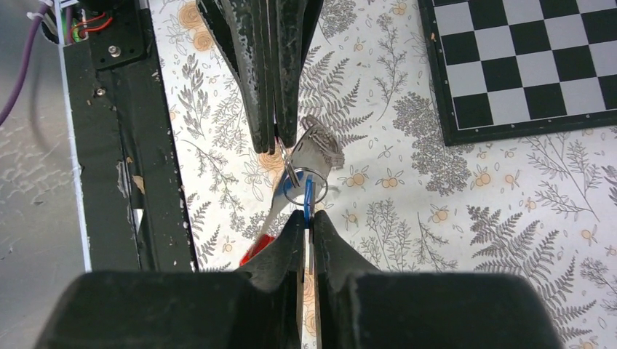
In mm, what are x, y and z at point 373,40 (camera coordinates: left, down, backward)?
(-73, -161, -367)

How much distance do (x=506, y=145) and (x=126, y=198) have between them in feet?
1.404

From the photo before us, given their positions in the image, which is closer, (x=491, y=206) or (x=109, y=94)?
(x=491, y=206)

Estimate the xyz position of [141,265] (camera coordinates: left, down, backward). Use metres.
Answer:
(0.192, 0.098, -0.352)

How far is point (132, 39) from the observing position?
1.293 feet

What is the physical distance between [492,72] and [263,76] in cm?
31.5

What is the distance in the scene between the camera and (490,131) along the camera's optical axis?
316mm

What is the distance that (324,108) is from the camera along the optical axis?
1.182 feet

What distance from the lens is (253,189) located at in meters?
0.354

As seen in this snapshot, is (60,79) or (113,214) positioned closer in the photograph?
(113,214)

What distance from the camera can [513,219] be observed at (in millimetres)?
320

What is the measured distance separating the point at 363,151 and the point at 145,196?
0.257 metres

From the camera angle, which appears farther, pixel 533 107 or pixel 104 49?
pixel 104 49

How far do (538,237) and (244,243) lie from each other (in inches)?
12.01

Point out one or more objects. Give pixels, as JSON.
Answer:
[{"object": "thin metal ring", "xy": [285, 193]}, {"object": "keyring", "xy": [305, 187]}]

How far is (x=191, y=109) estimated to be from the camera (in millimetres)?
378

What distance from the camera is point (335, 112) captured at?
0.358m

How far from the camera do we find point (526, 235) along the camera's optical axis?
0.316 meters
